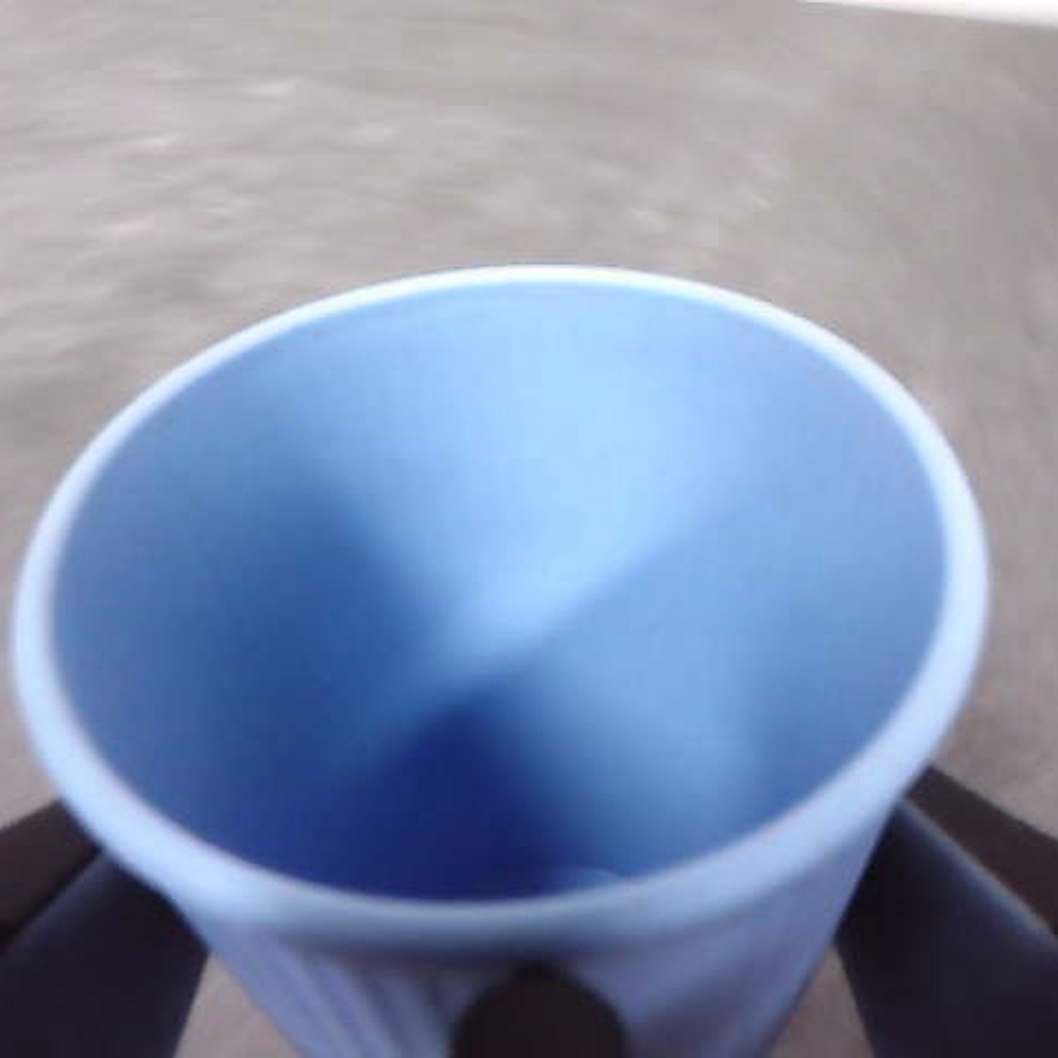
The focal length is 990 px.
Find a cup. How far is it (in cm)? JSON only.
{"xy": [499, 622], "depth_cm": 13.4}
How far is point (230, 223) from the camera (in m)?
0.412
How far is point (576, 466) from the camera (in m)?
0.121
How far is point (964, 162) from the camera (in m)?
0.413
